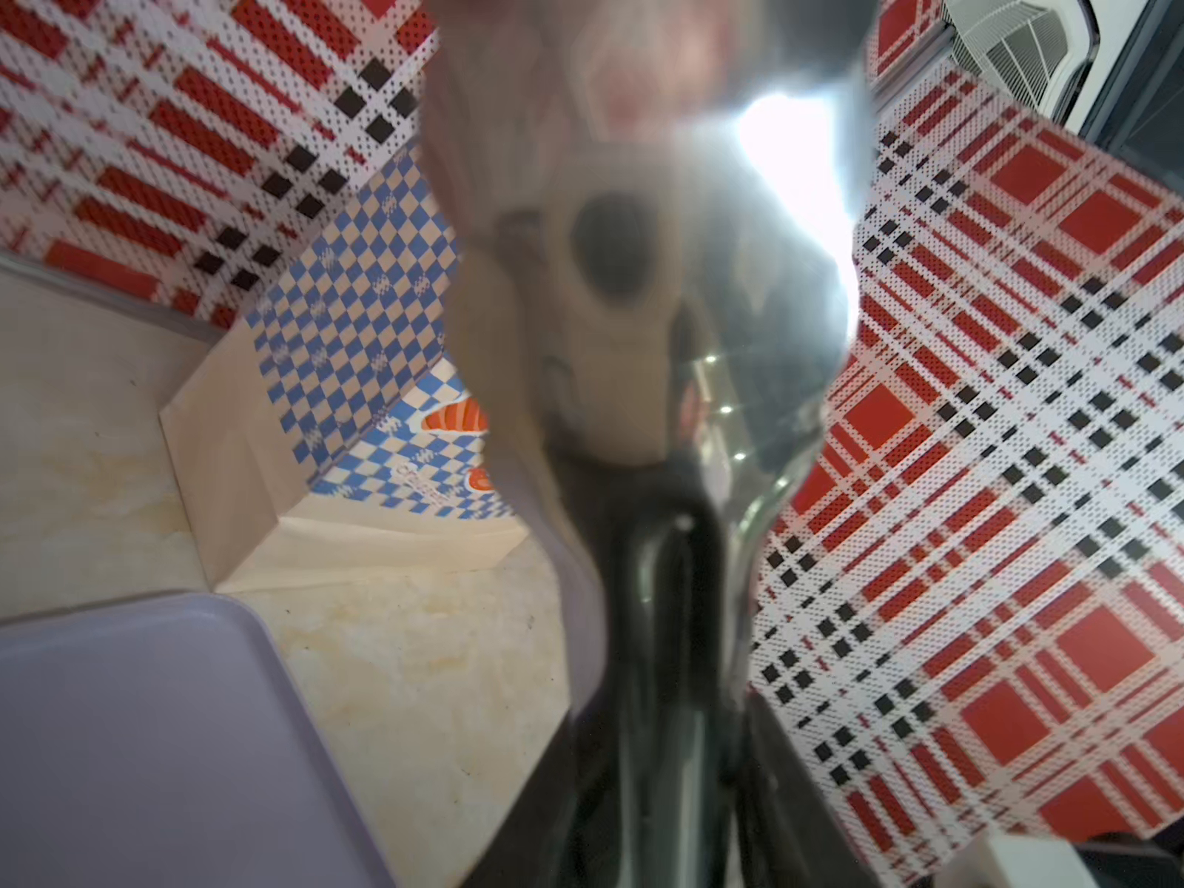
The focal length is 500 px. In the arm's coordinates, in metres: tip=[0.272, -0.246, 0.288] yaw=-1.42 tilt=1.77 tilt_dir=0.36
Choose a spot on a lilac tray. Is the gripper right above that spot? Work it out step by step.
Lilac tray: at (141, 763)
Spot straight below the gripper: below the picture
Error right in the picture: about -0.086 m
Error up in the picture: about 0.133 m
Picture right, in the arm's axes = (cos(yaw), sin(yaw)) = (cos(-1.42), sin(-1.42)) = (0.150, -0.989)
Picture up, in the arm's axes = (-sin(yaw), cos(yaw)) = (0.989, 0.150)
Move = error right * picture right + error up * picture up = -0.086 * (0.150, -0.989) + 0.133 * (0.989, 0.150) = (0.119, 0.105) m
Goal = tip + move = (0.272, -0.246) + (0.119, 0.105) = (0.391, -0.141) m
Length of the move = sqrt(0.119^2 + 0.105^2) = 0.159 m
Lined up (within 0.02 m)? 0.159 >= 0.02, so no
